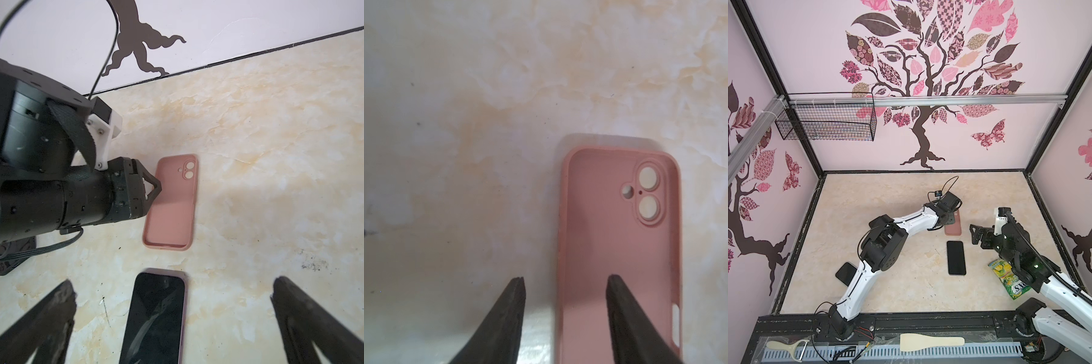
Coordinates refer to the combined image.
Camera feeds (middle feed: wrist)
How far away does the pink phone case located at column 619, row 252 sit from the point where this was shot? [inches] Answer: Approximately 4.8 in.
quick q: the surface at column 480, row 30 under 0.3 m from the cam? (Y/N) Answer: Y.
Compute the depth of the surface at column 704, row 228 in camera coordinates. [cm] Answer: Approximately 13.4 cm.
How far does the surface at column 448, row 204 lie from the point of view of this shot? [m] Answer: Approximately 0.110 m.
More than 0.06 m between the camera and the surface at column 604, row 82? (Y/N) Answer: Y.
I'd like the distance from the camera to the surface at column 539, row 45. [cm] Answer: Approximately 12.1 cm.
